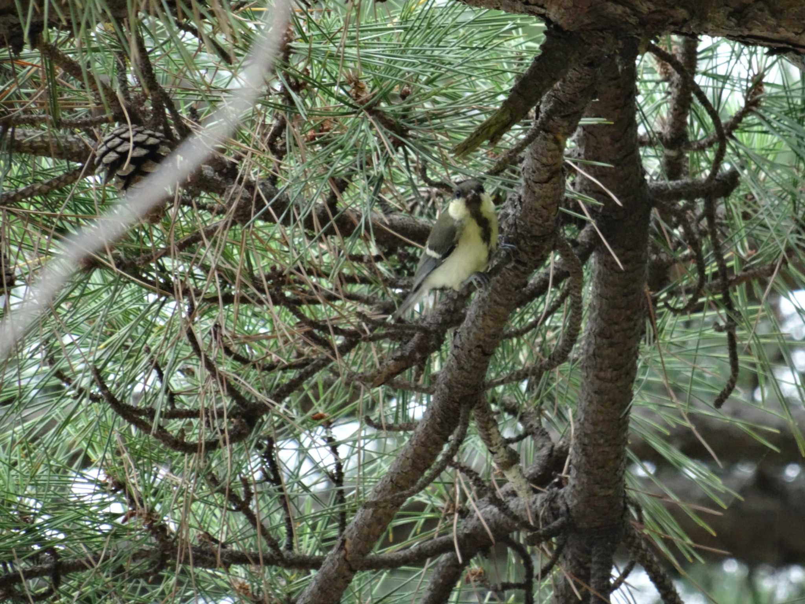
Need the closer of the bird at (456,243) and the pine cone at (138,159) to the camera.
pine cone
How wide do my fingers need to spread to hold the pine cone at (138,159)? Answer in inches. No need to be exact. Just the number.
2
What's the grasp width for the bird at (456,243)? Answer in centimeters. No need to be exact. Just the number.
6
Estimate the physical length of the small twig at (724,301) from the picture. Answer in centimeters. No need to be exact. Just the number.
15
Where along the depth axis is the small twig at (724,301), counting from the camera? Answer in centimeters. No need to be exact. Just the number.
96
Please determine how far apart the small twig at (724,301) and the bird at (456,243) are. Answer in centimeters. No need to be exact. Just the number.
23
